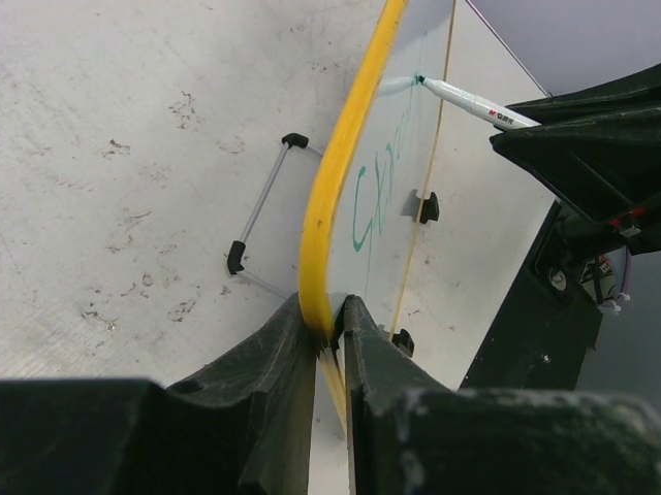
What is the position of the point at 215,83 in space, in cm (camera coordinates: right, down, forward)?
(-10.4, -15.0, 41.0)

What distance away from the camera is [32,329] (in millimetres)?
279

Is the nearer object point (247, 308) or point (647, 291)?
point (247, 308)

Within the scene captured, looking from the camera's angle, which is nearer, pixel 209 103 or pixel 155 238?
pixel 155 238

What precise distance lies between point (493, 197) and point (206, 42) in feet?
1.187

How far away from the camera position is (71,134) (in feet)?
1.095

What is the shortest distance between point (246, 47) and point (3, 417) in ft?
1.518

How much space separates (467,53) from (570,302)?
1.216ft

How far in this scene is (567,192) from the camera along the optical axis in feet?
0.833

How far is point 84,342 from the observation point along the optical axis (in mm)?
290

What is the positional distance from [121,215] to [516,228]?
438 mm

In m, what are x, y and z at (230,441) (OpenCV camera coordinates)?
(-0.011, 0.022, 0.050)

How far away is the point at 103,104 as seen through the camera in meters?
0.353

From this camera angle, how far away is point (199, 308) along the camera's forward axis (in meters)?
0.331

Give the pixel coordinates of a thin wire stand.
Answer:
(262, 201)

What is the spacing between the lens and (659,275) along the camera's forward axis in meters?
0.671

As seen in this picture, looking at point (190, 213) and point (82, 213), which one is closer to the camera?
point (82, 213)

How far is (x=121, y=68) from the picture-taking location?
0.371m
